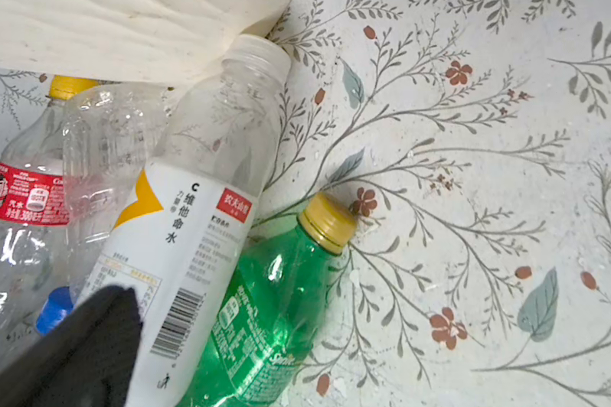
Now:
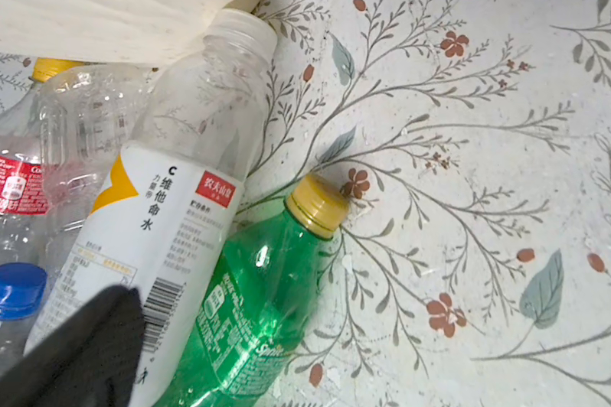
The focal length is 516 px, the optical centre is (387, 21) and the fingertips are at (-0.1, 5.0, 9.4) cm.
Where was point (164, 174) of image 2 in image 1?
[187, 190]
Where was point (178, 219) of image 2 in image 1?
[200, 233]
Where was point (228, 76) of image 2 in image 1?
[243, 97]
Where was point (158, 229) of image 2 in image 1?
[182, 242]
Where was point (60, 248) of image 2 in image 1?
[81, 258]
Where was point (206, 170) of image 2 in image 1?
[226, 187]
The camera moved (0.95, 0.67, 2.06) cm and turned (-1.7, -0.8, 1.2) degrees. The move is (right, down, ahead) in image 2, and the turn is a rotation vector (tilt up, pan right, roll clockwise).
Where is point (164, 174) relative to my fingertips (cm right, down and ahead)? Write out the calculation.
In image 1: (187, 190)
Lens distortion: small
Corrected for the turn = (187, 190) rotated by (1.7, 0.8, -1.2) degrees = (200, 176)
Disparity in x = 200 - 164 = 36 px
Pixels from centre = 200 - 387 = -187 px
Depth = (focal length · move right - pixels from centre · move ahead) / disparity = (516 · 0.95 - (-187) · 2.06) / 36 = (490.2 - (-385.22)) / 36 = 875.42 / 36 = 24.3 cm
Right of the camera ≈ -10.5 cm
Down from the camera ≈ 6.7 cm
From the fingertips = (right, down, depth) - fingertips = (-10.5, 6.7, 24.3) - (-0.1, 5.0, 9.4) = (-10.4, 1.7, 14.9) cm
Between the fingers? no
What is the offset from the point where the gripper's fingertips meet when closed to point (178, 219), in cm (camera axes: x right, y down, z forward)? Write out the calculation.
In image 1: (200, 233)
Lens distortion: small
Corrected for the turn = (200, 233) rotated by (1.7, 0.8, -1.2) degrees = (214, 218)
Disparity in x = 214 - 178 = 36 px
Pixels from centre = 214 - 387 = -173 px
Depth = (focal length · move right - pixels from centre · move ahead) / disparity = (516 · 0.95 - (-173) · 2.06) / 36 = (490.2 - (-356.38)) / 36 = 846.58 / 36 = 23.5 cm
Right of the camera ≈ -9.5 cm
Down from the camera ≈ 8.4 cm
From the fingertips = (right, down, depth) - fingertips = (-9.5, 8.4, 23.5) - (-0.1, 5.0, 9.4) = (-9.4, 3.4, 14.1) cm
Between the fingers? no
